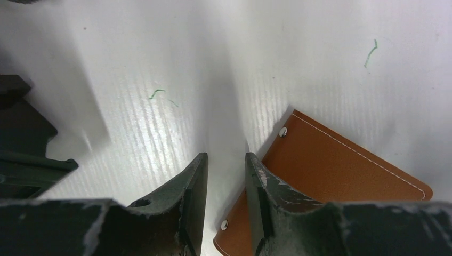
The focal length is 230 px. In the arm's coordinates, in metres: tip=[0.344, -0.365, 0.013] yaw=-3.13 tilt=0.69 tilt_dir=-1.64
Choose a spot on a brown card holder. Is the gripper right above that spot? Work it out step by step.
Brown card holder: pixel (335, 172)
Spot straight below the gripper: (226, 156)
Error right in the picture ≈ 0.059 m
Error up in the picture ≈ -0.002 m
Picture right, in the arm's axes = (cos(yaw), sin(yaw)) = (cos(-3.13), sin(-3.13)) = (-1.000, -0.012)
Picture up, in the arm's axes = (-sin(yaw), cos(yaw)) = (0.012, -1.000)
Move = error right × picture right + error up × picture up = 0.059 × (-1.000, -0.012) + (-0.002) × (0.012, -1.000) = (-0.059, 0.001) m
Target = tip + move = (0.344, -0.365) + (-0.059, 0.001) = (0.285, -0.364) m
Distance to move = √((-0.059)² + 0.001²) = 0.059 m
Lined up (within 0.02 m)? 0.059 ≥ 0.02, so no
